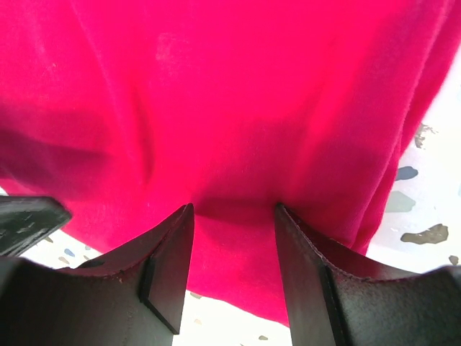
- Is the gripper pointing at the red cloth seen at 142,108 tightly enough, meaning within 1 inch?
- Nope.
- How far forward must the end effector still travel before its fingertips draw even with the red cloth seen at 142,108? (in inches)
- Roughly 1.3 inches.
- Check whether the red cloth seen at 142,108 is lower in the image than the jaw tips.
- Nope.
